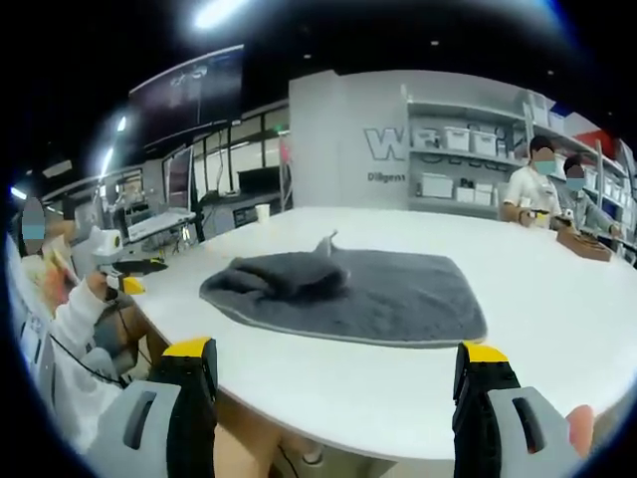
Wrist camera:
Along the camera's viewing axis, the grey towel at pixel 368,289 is 38.6 cm out.
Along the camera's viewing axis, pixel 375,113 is 242.0 cm out.
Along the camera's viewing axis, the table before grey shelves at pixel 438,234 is 71.5 cm out.
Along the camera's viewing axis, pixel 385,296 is 35.9 cm out.
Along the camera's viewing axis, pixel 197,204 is 76.3 cm out.
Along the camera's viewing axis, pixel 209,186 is 434.0 cm out.
